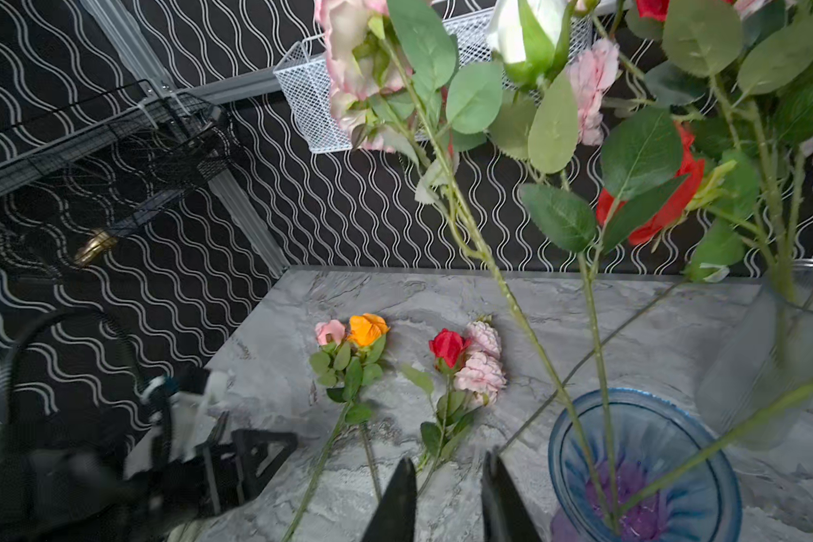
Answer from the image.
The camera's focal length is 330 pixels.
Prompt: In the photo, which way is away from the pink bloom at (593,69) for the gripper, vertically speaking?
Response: down

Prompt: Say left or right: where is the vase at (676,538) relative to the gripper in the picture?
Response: right

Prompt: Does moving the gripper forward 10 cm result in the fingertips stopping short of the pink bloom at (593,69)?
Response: Yes

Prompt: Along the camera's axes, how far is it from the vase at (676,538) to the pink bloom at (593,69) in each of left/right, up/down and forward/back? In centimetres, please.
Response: left: 1.7, up: 29.1, forward: 6.9

